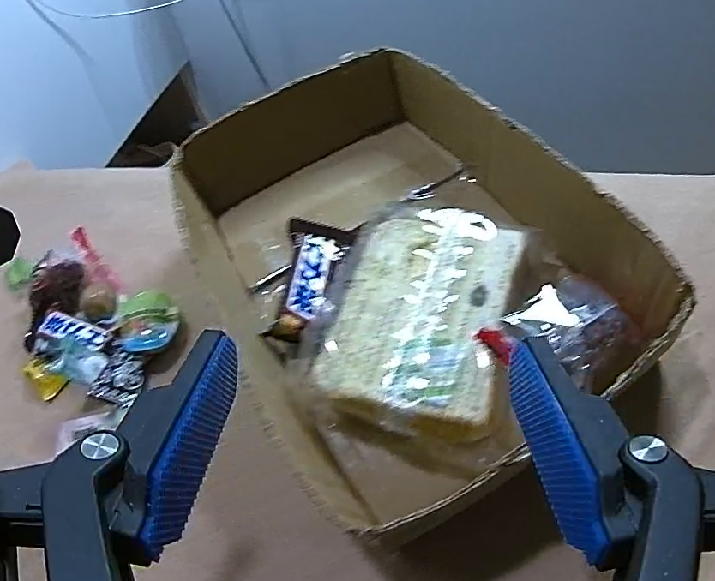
Depth reading at the spot at 460,170, in centimeters? Roughly is fine. Answer: Its depth is about 32 centimetres.
Depth reading at the spot at 458,200, in centimeters? Roughly is fine. Answer: Its depth is about 31 centimetres.
Depth reading at the spot at 302,62, in centimeters? Roughly is fine. Answer: Its depth is about 74 centimetres.
Depth reading at the spot at 512,213, in centimeters? Roughly is fine. Answer: Its depth is about 30 centimetres.
Depth reading at the spot at 441,93, in centimeters? Roughly is fine. Answer: Its depth is about 30 centimetres.
Depth reading at the spot at 655,299, in centimeters? Roughly is fine. Answer: Its depth is about 21 centimetres.
Compute the depth of the spot at 280,309 in camera coordinates. Give it in centimeters. Roughly is fine. Answer: 27 centimetres, roughly.
what is distance between the spot at 655,299 and the spot at 302,62
Give it in centimeters. Roughly is fine. Answer: Just about 67 centimetres.
